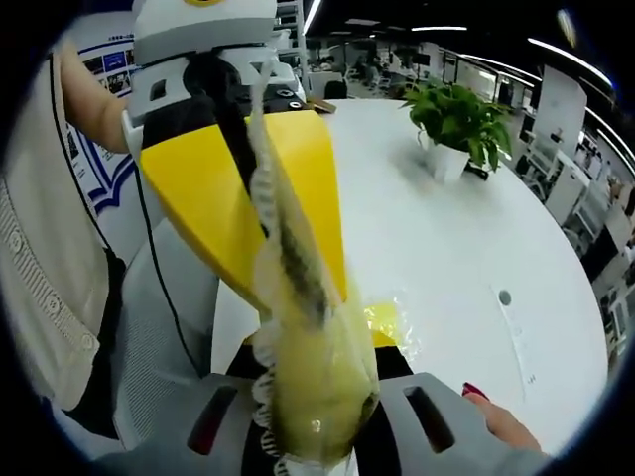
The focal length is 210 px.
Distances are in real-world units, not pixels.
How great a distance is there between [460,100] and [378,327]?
578 millimetres

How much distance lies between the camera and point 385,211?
502 millimetres

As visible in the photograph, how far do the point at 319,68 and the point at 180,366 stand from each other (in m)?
5.788

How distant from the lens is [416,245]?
1.392 feet

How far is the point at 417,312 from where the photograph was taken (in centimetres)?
32.5

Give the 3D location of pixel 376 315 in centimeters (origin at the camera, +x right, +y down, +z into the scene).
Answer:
(8.7, 12.3, 29.2)

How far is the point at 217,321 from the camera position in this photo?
334 millimetres

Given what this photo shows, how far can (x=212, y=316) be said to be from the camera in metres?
0.359

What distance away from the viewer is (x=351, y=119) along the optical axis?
40.09 inches

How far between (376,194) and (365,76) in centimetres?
556.7

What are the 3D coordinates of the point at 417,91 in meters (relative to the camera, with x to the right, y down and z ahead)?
(0.307, -0.446, 0.489)

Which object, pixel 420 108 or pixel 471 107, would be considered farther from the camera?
pixel 420 108

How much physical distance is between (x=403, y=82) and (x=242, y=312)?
225.88 inches

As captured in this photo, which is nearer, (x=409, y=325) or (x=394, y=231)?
(x=409, y=325)

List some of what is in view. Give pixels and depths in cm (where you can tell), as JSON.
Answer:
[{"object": "white round bench", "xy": [446, 238], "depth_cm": 42.9}, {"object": "translucent yellowish crinkle-edged soft pouch", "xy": [308, 337]}]

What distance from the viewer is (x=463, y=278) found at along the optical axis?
0.356 meters

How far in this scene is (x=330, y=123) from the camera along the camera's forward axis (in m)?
0.980

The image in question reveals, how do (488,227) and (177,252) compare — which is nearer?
(177,252)
